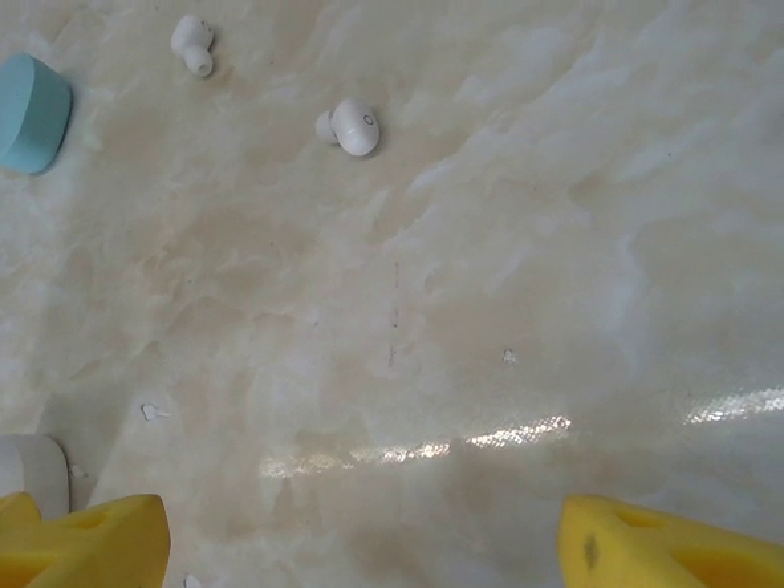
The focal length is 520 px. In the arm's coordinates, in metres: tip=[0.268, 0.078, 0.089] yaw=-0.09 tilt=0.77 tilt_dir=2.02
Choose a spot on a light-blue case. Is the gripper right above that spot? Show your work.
Light-blue case: at (24, 113)
Going straight down, the gripper lands at: (474, 478)
Offset right in the picture ≈ -0.211 m
Offset up in the picture ≈ 0.171 m
Picture right, in the arm's axes = (cos(yaw), sin(yaw)) = (cos(-0.09), sin(-0.09)) = (0.996, -0.090)
Picture up, in the arm's axes = (-sin(yaw), cos(yaw)) = (0.090, 0.996)
Move = offset right × picture right + offset up × picture up = -0.211 × (0.996, -0.090) + 0.171 × (0.090, 0.996) = (-0.195, 0.189) m
Target = tip + move = (0.268, 0.078) + (-0.195, 0.189) = (0.073, 0.267) m
Length of the move = √((-0.195)² + 0.189²) = 0.272 m
Lined up (within 0.02 m)? 0.272 ≥ 0.02, so no
